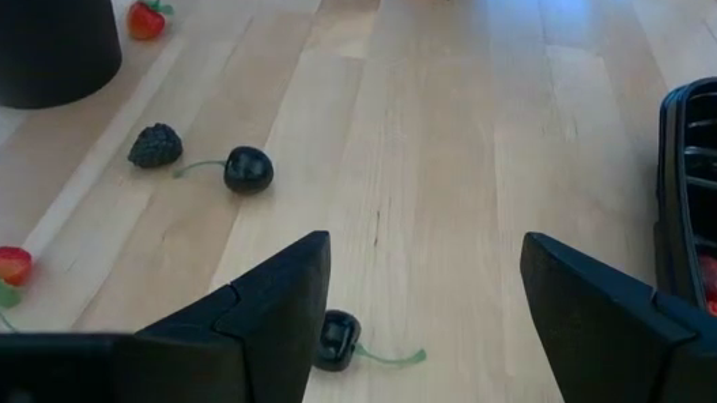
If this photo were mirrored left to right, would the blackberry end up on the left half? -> no
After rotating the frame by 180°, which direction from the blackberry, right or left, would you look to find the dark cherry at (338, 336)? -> left
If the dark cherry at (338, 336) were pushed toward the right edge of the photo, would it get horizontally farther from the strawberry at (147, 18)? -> yes
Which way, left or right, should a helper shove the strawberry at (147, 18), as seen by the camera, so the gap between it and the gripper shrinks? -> right
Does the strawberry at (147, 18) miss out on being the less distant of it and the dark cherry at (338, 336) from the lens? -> yes
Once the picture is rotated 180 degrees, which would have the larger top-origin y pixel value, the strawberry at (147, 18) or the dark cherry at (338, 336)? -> the strawberry
